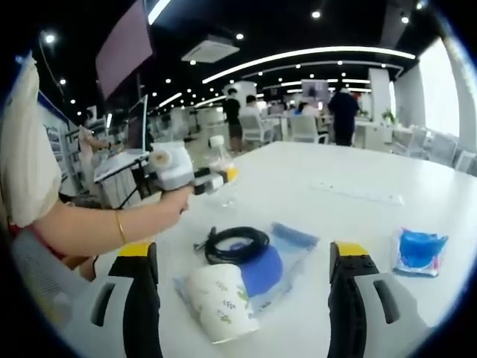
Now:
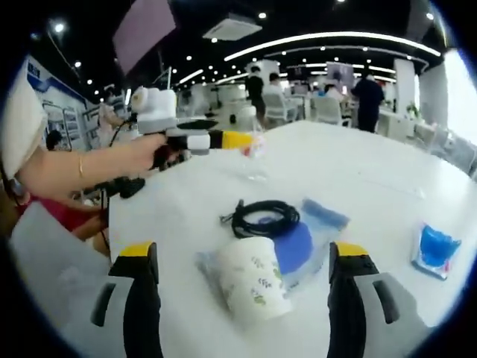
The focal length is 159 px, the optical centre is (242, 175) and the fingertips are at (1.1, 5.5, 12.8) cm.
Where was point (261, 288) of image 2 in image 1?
[226, 309]
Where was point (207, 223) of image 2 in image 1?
[182, 251]
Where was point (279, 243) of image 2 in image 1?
[247, 268]
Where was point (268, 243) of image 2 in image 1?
[233, 269]
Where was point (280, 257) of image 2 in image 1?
[248, 281]
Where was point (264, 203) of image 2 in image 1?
[235, 230]
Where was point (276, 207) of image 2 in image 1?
[246, 233]
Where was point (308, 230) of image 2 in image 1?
[278, 252]
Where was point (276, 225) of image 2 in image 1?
[246, 251]
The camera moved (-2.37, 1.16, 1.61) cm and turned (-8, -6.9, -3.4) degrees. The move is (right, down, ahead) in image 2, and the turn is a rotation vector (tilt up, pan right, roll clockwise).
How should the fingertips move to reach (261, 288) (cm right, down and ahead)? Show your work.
Match in image 1: (226, 309)
Lens distortion: too large to triangulate
Depth by eye ~ 10.6 cm
Right of the camera ~ 1.6 cm
Down from the camera ~ 9.3 cm
Offset = (right, down, depth) - fingertips = (1.6, 9.3, 10.6) - (1.1, 5.5, 12.8) = (0.5, 3.8, -2.2) cm
Between the fingers? no
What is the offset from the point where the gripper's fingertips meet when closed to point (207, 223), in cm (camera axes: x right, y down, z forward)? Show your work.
Match in image 1: (182, 251)
Lens distortion: too large to triangulate
Depth by eye ~ 27.5 cm
Right of the camera ~ -6.3 cm
Down from the camera ~ 8.7 cm
Offset = (right, down, depth) - fingertips = (-6.3, 8.7, 27.5) - (1.1, 5.5, 12.8) = (-7.4, 3.2, 14.7) cm
Between the fingers? no
